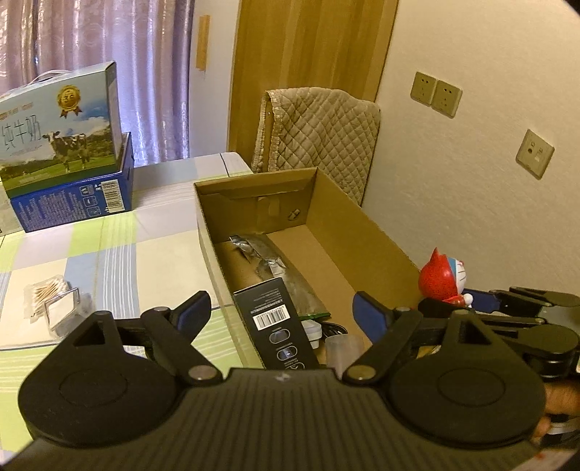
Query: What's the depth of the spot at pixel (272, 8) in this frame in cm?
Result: 50.3
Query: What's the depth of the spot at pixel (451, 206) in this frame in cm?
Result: 66.6
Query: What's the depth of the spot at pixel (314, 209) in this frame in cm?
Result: 49.2
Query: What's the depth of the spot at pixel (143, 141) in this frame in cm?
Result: 131.1
